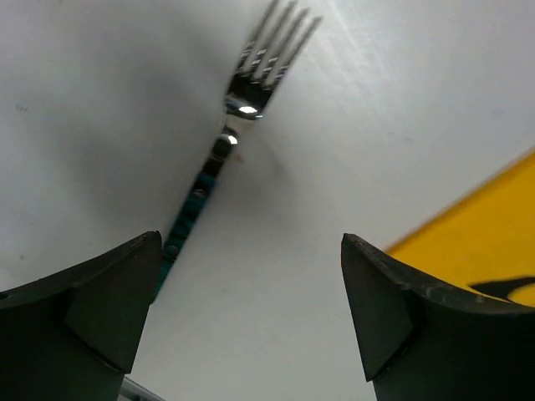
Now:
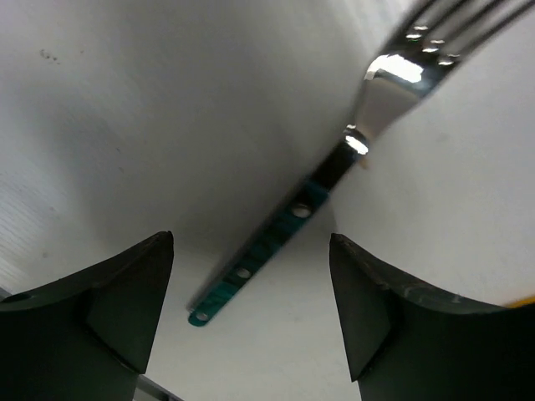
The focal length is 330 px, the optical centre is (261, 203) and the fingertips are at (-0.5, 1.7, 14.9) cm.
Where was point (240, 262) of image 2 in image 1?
[168, 241]
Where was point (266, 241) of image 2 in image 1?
[182, 220]
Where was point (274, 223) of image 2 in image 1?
[184, 206]
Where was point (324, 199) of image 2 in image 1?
[213, 183]
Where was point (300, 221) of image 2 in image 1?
[201, 201]
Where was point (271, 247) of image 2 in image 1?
[187, 225]
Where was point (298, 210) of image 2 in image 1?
[197, 193]
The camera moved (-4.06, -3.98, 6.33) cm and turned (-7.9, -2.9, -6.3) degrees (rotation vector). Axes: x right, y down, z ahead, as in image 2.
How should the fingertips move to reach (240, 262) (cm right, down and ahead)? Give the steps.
Same point in image 1: (168, 241)
Lens distortion: small
Corrected for the turn = (168, 241) rotated by (7.9, 2.9, 6.3) degrees = (185, 186)
Disparity in y = 186 - 262 = -76 px
Pixels from centre = 186 - 203 = -17 px
Depth = (focal length * move down - pixels from centre * move ahead) / disparity = (330 * (-3.98) - (-17) * 6.33) / (-76) = (-1313.4 - (-107.61)) / (-76) = -1205.79 / (-76) = 15.9 cm
Right of the camera = (x - centre x) * depth / focal length = (240 - 261) * 15.9 / 330 = -1.0 cm
Down from the camera = (y - centre y) * depth / focal length = (262 - 203) * 15.9 / 330 = 2.8 cm
Offset = (right, down, depth) - fingertips = (-1.0, 2.8, 15.9) - (-0.5, 1.7, 14.9) = (-0.5, 1.1, 1.0) cm
Between the fingers? maybe
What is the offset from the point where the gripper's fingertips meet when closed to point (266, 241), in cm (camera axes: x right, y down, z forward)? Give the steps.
Same point in image 1: (182, 220)
Lens distortion: small
Corrected for the turn = (182, 220) rotated by (7.9, 2.9, 6.3) degrees = (200, 167)
Disparity in y = 167 - 241 = -74 px
Pixels from centre = 167 - 203 = -36 px
Depth = (focal length * move down - pixels from centre * move ahead) / disparity = (330 * (-3.98) - (-36) * 6.33) / (-74) = (-1313.4 - (-227.88)) / (-74) = -1085.52 / (-74) = 14.7 cm
Right of the camera = (x - centre x) * depth / focal length = (266 - 261) * 14.7 / 330 = 0.2 cm
Down from the camera = (y - centre y) * depth / focal length = (241 - 203) * 14.7 / 330 = 1.7 cm
Offset = (right, down, depth) - fingertips = (0.2, 1.7, 14.7) - (-0.5, 1.7, 14.9) = (0.7, 0.0, -0.2) cm
Between the fingers? yes
